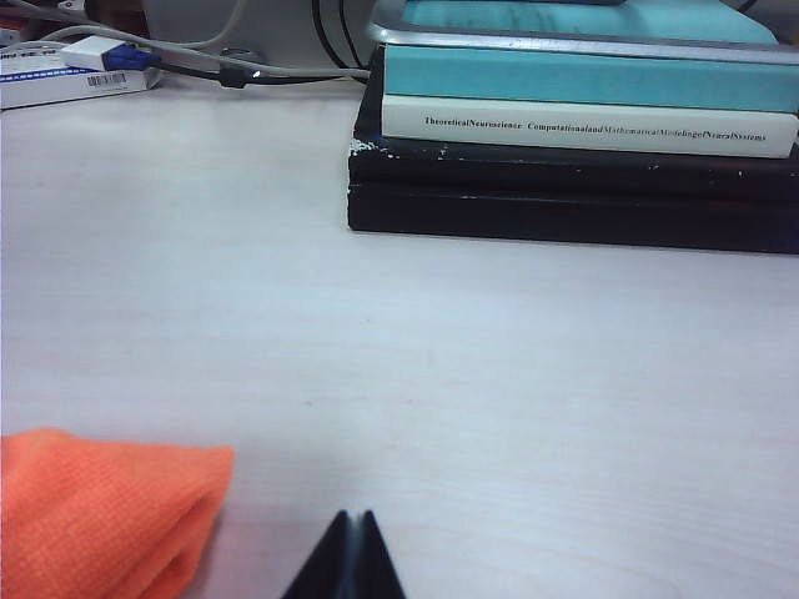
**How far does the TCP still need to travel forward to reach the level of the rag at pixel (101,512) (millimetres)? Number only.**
42

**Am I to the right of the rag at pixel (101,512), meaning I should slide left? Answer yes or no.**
yes

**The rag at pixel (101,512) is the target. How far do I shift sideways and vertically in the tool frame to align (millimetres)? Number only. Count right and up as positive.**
-78, -54

